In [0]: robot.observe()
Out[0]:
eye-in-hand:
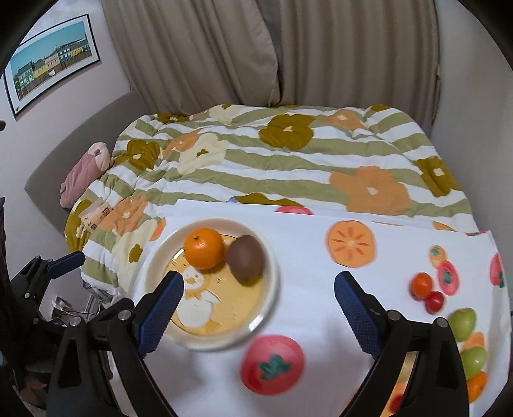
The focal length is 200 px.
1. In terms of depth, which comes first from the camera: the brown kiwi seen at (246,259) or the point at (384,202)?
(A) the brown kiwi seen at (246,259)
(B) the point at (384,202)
A
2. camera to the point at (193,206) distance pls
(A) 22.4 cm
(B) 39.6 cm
B
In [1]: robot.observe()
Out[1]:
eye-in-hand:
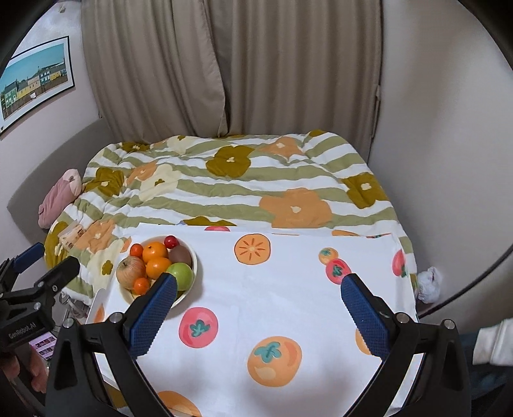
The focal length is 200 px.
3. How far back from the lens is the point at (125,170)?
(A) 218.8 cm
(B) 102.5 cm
B
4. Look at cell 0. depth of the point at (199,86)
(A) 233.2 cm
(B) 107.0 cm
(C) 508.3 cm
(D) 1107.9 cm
B
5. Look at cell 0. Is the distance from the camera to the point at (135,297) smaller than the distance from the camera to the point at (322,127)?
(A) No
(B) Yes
B
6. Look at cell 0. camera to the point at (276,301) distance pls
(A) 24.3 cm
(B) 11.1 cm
A
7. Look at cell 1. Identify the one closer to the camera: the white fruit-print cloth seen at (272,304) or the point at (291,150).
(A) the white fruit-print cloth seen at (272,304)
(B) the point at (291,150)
A
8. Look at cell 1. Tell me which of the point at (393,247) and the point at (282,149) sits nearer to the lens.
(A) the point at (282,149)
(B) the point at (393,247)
B
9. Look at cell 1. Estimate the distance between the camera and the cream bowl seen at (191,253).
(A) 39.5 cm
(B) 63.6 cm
A
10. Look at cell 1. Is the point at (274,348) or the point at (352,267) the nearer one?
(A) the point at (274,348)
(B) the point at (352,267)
A
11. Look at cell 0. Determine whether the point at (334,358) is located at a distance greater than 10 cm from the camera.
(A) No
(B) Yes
B
